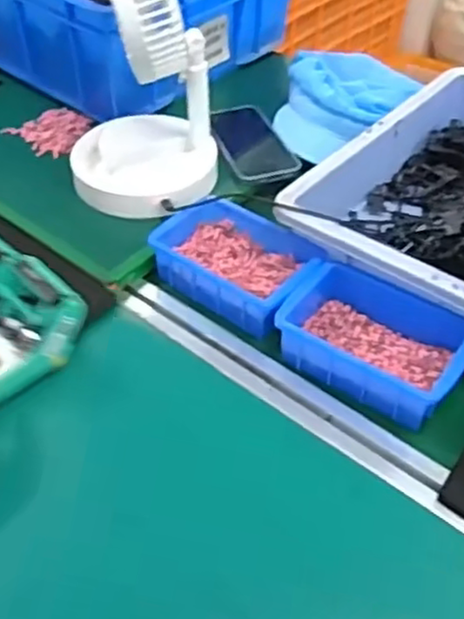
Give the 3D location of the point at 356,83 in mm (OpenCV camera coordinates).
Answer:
(158, -288, 878)

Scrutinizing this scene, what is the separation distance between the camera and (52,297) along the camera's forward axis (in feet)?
1.84

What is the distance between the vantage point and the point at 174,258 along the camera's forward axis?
658mm

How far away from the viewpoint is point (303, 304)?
2.034 ft

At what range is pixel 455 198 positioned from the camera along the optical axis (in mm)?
761

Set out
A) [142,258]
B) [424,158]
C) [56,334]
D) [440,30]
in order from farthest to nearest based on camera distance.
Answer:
[440,30], [424,158], [142,258], [56,334]

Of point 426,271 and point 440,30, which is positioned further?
point 440,30

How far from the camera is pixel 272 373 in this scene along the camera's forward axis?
61.8 centimetres

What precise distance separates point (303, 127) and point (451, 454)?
0.46 metres

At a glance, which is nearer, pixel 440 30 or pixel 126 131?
pixel 126 131

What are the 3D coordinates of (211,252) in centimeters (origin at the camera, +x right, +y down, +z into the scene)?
(-2.0, -5.7, 68.9)

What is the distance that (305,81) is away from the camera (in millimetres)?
842

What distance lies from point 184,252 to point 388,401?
9.77 inches

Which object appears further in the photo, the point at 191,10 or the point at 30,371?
the point at 191,10

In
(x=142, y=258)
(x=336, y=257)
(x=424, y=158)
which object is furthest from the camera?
(x=424, y=158)

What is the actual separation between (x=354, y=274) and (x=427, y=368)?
0.10 meters

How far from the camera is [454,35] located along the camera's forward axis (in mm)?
1673

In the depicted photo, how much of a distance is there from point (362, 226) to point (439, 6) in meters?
1.27

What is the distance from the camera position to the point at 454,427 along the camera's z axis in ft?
1.85

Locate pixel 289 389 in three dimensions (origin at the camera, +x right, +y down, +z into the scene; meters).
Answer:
(0.050, 0.070, 0.608)

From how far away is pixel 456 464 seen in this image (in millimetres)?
539

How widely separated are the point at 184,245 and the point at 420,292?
0.768 ft

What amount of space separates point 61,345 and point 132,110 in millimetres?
389
